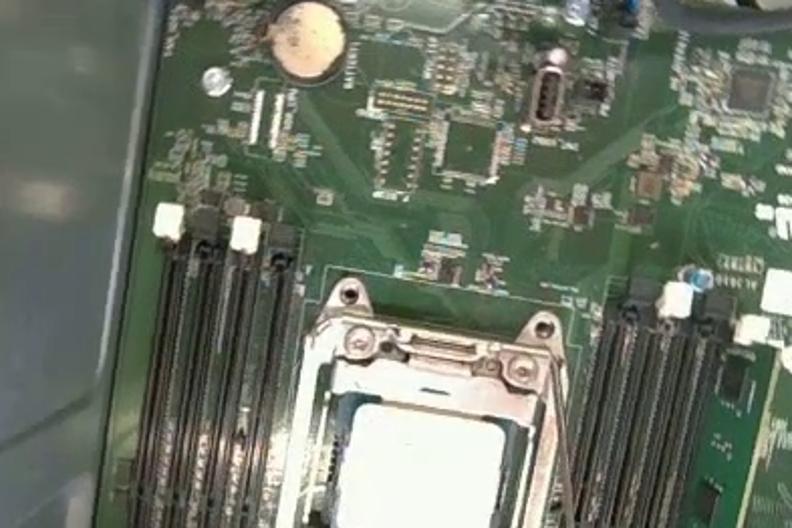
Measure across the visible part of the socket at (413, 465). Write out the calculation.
Actual size ~ 7.7 cm
Endpoints: (288, 444), (550, 489)
Apparent size = sqrt((550 - 288)**2 + (489 - 444)**2) = 266 px
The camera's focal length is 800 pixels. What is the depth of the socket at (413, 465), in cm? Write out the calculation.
Depth = focal length * actual size / apparent size = 800 * 7.7 / 266 = 23.2 cm
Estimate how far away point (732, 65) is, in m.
0.222
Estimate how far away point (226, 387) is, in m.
0.230
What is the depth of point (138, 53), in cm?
21.3
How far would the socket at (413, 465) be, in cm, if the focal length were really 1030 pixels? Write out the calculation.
Depth = focal length * actual size / apparent size = 1030 * 7.7 / 266 = 29.8 cm
